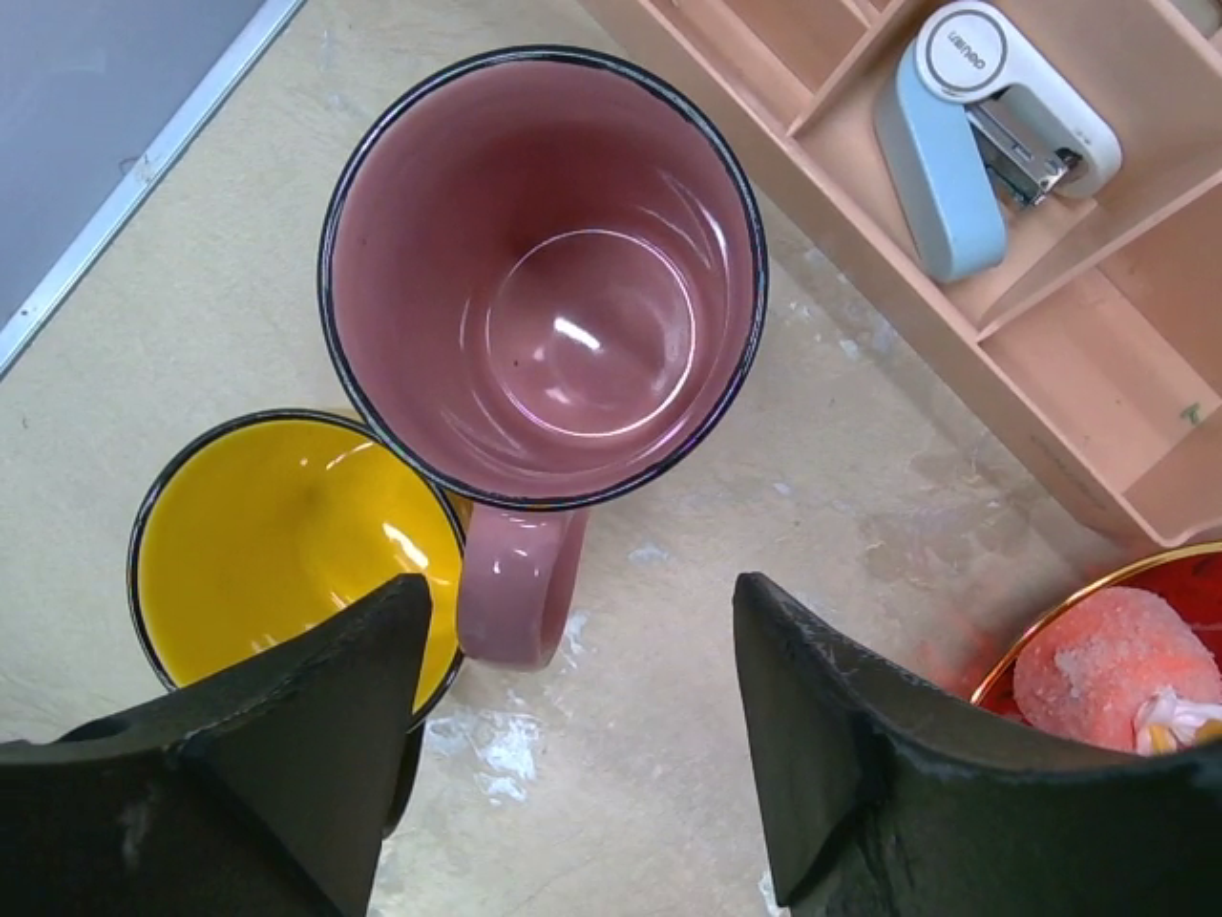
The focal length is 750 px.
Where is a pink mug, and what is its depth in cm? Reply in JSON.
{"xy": [545, 256], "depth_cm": 24.1}
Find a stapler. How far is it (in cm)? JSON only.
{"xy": [978, 123], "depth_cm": 20.0}
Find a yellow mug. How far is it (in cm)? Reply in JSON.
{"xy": [287, 514], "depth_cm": 24.1}
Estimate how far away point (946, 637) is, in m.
0.259
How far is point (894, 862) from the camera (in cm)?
6.5
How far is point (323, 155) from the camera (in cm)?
25.8
